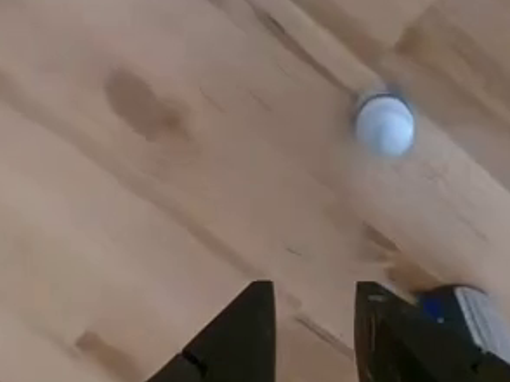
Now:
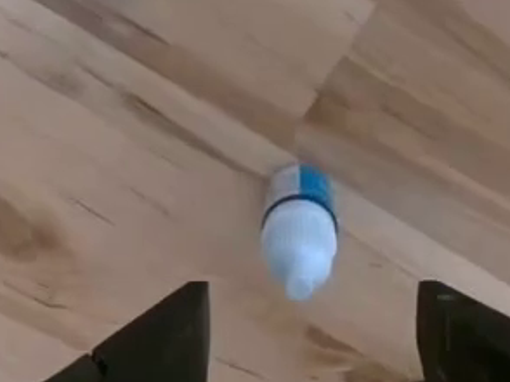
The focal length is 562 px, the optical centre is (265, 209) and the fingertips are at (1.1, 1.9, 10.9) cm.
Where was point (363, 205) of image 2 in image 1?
[425, 124]
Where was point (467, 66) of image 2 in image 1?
out of view
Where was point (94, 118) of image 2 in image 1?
[232, 27]
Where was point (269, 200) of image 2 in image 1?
[354, 112]
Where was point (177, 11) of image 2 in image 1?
out of view
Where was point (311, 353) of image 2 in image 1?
[363, 248]
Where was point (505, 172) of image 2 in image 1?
out of view
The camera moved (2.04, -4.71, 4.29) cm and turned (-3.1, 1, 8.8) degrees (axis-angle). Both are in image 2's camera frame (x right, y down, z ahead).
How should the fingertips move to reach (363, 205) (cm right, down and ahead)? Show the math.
Match in image 1: (425, 124)
Lens distortion: small
Without the rotation = (425, 124) rotated by (3.1, -1, -8.8) degrees = (399, 70)
Parallax in y = 70 − 205 = -135 px
Pixels from centre = 70 − 209 = -139 px
Depth = (focal length × move down − pixels from centre × move ahead) / parallax = (562 × (-4.71) − (-139) × 4.29) / (-135) = (-2647.02 − (-596.31)) / (-135) = -2050.71 / (-135) = 15.2 cm
Right of the camera = (x − centre x) × depth / focal length = (363 − 265) × 15.2 / 562 = 2.7 cm
Down from the camera = (y − centre y) × depth / focal length = (205 − 209) × 15.2 / 562 = -0.1 cm
From the fingertips = (right, down, depth) − fingertips = (2.7, -0.1, 15.2) − (1.1, 1.9, 10.9) = (1.6, -2.0, 4.3) cm
If I closed now, would that point be between the fingertips? no
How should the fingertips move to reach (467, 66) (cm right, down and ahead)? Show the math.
Match in image 1: out of view, so can't triangulate
Depth by eye ≈ 13.7 cm
Right of the camera = (x − centre x) × depth / focal length = (467 − 265) × 13.7 / 562 = 4.9 cm
Down from the camera = (y − centre y) × depth / focal length = (66 − 209) × 13.7 / 562 = -3.5 cm
From the fingertips = (right, down, depth) − fingertips = (4.9, -3.5, 13.7) − (1.1, 1.9, 10.9) = (3.8, -5.4, 2.8) cm
If I closed now, would that point be between the fingertips? no
